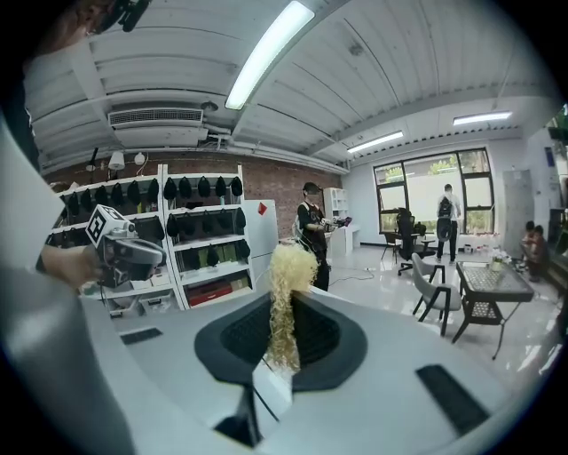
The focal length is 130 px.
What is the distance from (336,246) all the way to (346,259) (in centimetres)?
43.7

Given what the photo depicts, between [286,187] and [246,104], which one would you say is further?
[286,187]

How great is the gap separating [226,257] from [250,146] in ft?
6.220

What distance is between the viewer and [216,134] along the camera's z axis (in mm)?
1754

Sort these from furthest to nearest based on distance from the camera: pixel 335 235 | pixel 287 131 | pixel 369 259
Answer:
pixel 335 235, pixel 369 259, pixel 287 131

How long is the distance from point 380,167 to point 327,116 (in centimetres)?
287.8

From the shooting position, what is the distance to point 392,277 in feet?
6.223

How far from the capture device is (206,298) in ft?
5.254

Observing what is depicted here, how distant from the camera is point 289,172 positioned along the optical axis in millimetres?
3106

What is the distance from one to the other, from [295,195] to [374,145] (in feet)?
8.751

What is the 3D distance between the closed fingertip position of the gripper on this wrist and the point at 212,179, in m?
1.880

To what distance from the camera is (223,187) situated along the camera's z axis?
5.196 ft

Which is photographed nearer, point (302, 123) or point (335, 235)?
point (302, 123)

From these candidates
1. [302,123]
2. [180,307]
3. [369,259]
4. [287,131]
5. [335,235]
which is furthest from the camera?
[335,235]

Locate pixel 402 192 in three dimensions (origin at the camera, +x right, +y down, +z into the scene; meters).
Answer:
(3.592, -0.990, 3.169)

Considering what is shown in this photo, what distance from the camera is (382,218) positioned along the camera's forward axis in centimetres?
377.7

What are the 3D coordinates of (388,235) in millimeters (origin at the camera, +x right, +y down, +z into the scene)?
(2393, 239, 2575)

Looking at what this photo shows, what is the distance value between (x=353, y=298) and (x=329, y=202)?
261.6 cm

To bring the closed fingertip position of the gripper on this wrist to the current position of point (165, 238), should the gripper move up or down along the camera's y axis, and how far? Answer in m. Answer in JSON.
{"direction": "down", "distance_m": 0.100}

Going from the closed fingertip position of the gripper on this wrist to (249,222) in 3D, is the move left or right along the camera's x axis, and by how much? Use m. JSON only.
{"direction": "left", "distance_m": 0.472}

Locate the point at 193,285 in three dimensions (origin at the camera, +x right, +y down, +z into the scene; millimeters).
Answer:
(-1458, 991, 1859)

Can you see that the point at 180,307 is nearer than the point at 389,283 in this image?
Yes

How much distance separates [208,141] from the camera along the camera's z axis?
194.7 cm

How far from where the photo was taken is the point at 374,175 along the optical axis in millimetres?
3669

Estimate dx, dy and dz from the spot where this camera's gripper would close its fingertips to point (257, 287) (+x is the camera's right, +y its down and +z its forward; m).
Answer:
(-0.380, 0.912, 1.849)

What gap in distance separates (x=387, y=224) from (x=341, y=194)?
1829 mm

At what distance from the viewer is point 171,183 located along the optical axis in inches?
49.37
